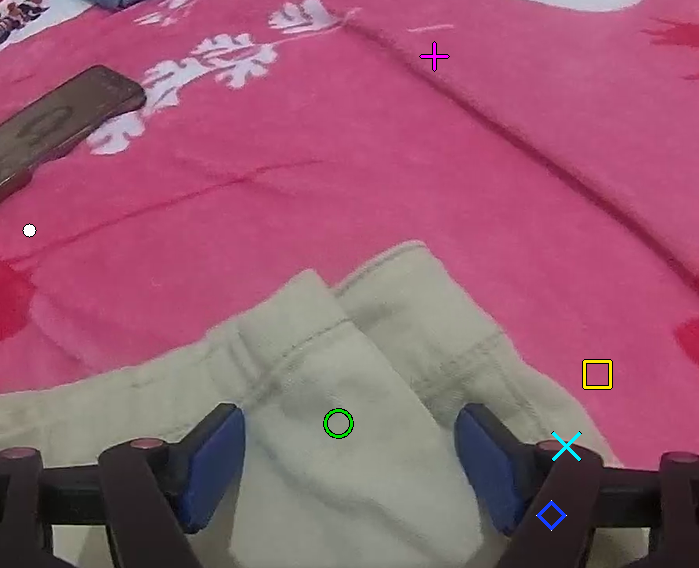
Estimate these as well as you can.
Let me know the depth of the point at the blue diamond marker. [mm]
About 70mm
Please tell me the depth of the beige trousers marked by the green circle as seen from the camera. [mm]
About 130mm
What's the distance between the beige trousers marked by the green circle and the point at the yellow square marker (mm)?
About 99mm
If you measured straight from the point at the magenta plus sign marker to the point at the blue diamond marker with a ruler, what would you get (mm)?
About 277mm
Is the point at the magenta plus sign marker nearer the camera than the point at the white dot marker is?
No
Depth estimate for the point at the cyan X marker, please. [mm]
About 91mm
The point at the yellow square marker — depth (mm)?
About 181mm
